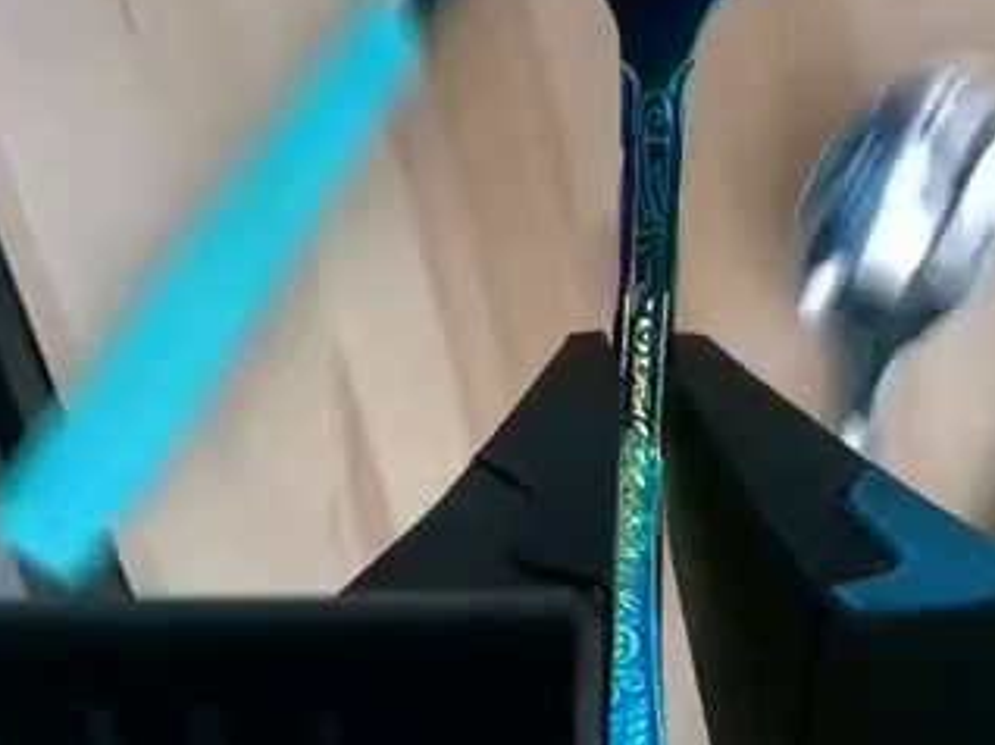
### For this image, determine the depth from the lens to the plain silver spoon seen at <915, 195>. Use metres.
0.138 m

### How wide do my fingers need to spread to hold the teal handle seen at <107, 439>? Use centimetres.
1.7 cm

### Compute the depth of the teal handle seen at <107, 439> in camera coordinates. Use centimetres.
15.6 cm

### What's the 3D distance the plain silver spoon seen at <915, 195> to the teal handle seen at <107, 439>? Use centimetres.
12.5 cm

